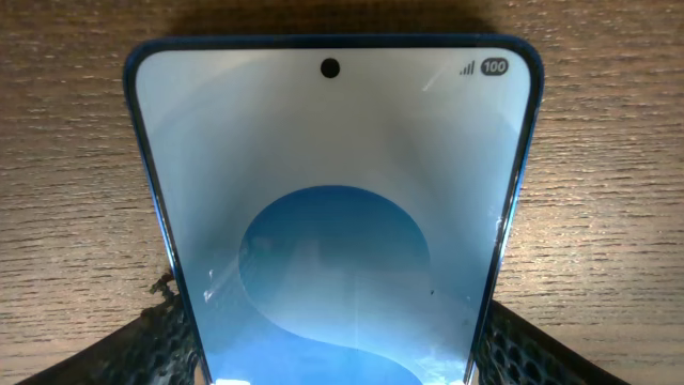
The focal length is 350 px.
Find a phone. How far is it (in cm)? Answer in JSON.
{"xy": [336, 144], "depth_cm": 6.6}
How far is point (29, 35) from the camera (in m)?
0.07
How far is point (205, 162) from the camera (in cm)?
6.8
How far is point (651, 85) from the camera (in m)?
0.07
